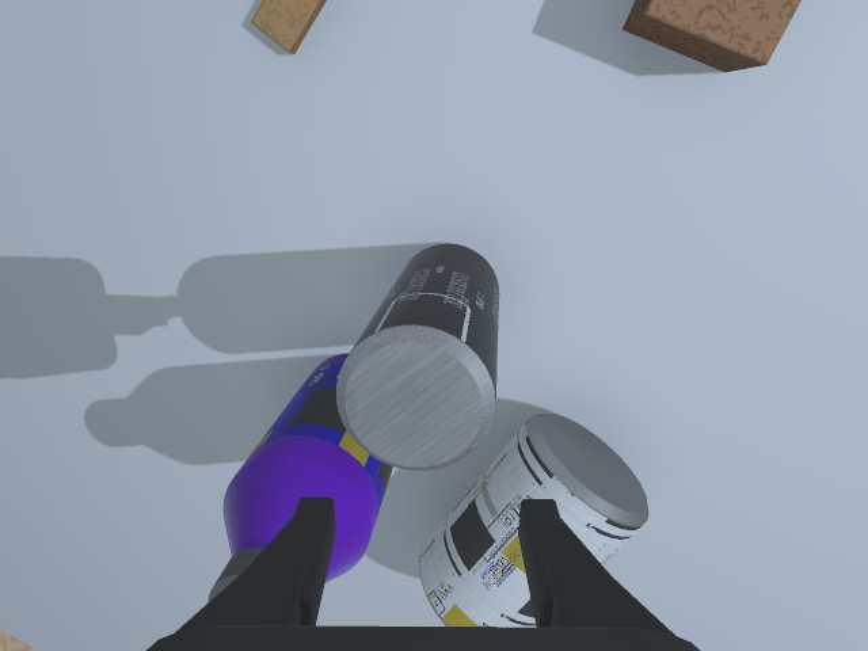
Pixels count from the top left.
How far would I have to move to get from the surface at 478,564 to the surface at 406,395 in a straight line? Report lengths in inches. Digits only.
5.6
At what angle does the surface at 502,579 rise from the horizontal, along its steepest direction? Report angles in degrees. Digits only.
17
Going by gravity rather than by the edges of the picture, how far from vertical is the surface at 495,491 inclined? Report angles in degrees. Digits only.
23
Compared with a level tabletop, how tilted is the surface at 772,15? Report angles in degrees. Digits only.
0
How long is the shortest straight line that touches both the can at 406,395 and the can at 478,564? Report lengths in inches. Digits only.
1.8
